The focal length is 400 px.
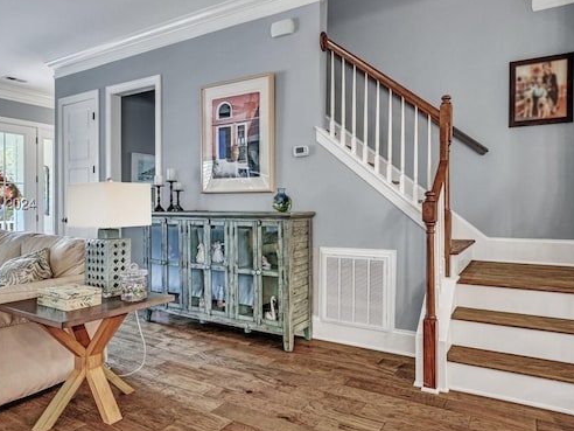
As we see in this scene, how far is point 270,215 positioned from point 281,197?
0.92ft

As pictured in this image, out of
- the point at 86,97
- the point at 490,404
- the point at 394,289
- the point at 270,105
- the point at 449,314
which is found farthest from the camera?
the point at 86,97

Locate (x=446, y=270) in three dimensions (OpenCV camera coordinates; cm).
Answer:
(111, 38, 273)

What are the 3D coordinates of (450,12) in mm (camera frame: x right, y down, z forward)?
(1505, -1865, 3544)

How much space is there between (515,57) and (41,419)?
414cm

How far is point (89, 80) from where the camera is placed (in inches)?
204

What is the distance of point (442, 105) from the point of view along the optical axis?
105 inches

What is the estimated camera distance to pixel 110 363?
9.56 feet

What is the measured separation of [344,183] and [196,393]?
5.97ft

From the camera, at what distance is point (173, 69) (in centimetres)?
434

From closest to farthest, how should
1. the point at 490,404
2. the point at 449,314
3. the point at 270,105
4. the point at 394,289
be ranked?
the point at 490,404, the point at 449,314, the point at 394,289, the point at 270,105

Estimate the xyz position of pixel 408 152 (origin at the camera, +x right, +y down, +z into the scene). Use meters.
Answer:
(1.18, -0.61, 3.78)

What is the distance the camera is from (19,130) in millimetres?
6676

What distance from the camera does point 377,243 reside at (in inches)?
121

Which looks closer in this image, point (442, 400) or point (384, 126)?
point (442, 400)

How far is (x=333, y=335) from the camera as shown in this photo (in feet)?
10.7

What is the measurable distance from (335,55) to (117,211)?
252 cm

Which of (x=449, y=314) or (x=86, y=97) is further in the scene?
(x=86, y=97)

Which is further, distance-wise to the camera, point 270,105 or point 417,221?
point 270,105

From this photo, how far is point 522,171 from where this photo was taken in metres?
3.32

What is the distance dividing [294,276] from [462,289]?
48.8 inches

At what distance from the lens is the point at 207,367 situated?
2822mm

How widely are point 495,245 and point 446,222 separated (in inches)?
39.6
